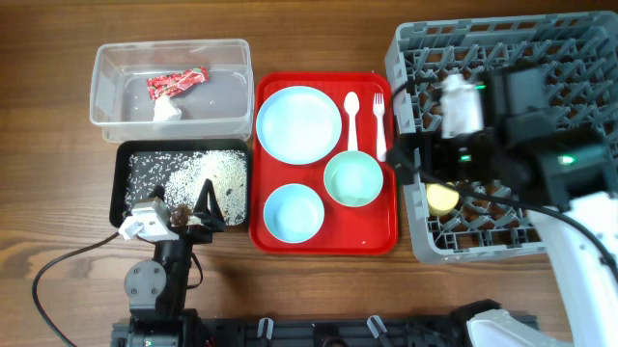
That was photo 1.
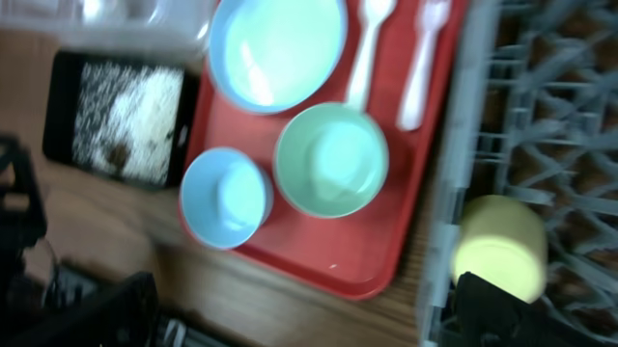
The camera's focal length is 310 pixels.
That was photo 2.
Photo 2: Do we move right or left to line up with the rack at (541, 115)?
Right.
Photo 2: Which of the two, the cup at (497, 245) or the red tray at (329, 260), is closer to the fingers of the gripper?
The cup.
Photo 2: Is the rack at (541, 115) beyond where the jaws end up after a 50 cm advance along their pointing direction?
No.
